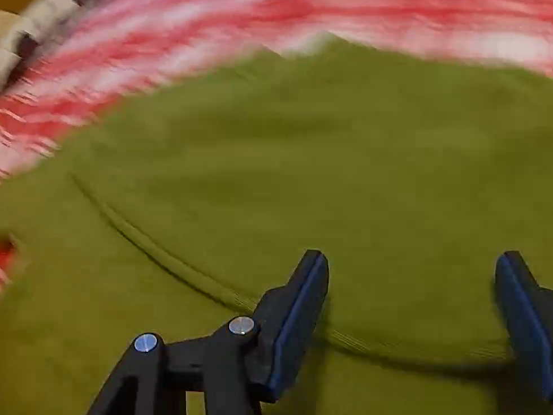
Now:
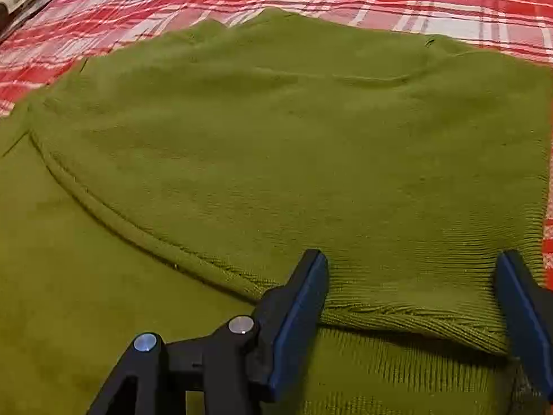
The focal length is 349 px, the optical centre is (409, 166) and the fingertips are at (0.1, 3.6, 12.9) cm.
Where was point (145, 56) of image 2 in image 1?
[198, 93]
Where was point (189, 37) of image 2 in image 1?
[242, 70]
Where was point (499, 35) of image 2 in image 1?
out of view
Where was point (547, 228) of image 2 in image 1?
out of view
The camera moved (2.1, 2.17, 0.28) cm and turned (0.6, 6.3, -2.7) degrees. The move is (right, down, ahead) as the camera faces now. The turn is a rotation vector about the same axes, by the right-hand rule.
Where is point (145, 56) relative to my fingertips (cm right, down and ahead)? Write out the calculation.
Match in image 1: (198, 93)
Lens distortion: too large to triangulate
Estimated depth ≈ 21.4 cm
Right of the camera ≈ -21.8 cm
Down from the camera ≈ -9.0 cm
Offset = (right, down, depth) - fingertips = (-21.8, -9.0, 21.4) - (0.1, 3.6, 12.9) = (-21.9, -12.6, 8.5) cm
Would closing now pinch that exact spot? no
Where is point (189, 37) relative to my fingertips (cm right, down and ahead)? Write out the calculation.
Match in image 1: (242, 70)
Lens distortion: too large to triangulate
Estimated depth ≈ 23.2 cm
Right of the camera ≈ -18.3 cm
Down from the camera ≈ -10.7 cm
Offset = (right, down, depth) - fingertips = (-18.3, -10.7, 23.2) - (0.1, 3.6, 12.9) = (-18.4, -14.3, 10.3) cm
Would closing now pinch that exact spot? no
